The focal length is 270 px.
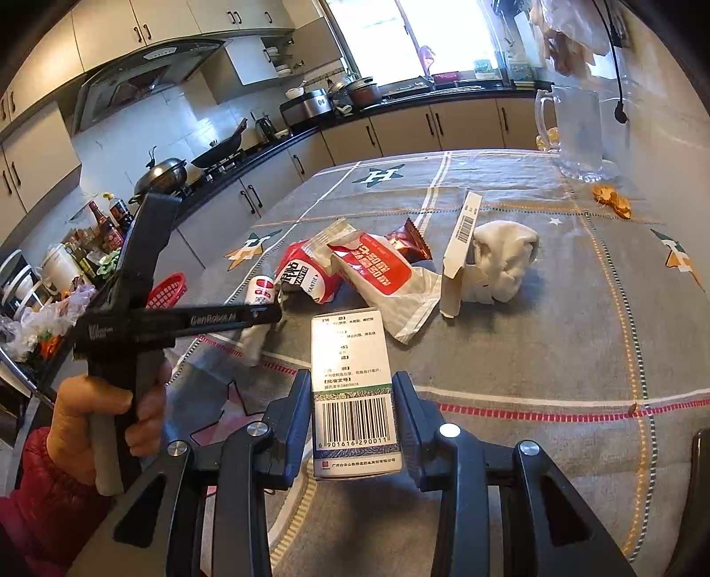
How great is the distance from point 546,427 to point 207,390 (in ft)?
0.88

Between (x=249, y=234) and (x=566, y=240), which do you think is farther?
(x=249, y=234)

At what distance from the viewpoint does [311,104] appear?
4.480ft

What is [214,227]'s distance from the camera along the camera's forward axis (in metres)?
1.01

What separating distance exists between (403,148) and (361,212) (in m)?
1.32

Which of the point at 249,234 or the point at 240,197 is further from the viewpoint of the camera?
the point at 240,197

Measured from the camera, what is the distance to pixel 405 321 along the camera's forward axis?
0.19m

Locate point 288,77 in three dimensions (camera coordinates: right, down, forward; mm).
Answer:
(-480, -1795, 1517)

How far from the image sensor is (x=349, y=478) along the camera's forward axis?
86mm

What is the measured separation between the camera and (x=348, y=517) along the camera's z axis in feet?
0.39

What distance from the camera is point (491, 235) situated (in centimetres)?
16.5

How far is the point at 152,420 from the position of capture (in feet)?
0.47

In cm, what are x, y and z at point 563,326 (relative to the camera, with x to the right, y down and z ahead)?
(15.4, 1.4, 15.1)

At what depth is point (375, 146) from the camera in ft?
4.74

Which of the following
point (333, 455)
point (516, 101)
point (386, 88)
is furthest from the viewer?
point (386, 88)

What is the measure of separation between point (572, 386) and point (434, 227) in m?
0.22

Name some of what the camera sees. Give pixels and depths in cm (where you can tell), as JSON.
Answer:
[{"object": "glass mug", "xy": [573, 129]}, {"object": "small white box", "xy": [353, 377], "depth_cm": 11.0}, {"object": "crumpled white tissue", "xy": [506, 258], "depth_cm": 15.8}]

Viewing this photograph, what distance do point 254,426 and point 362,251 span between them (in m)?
0.17
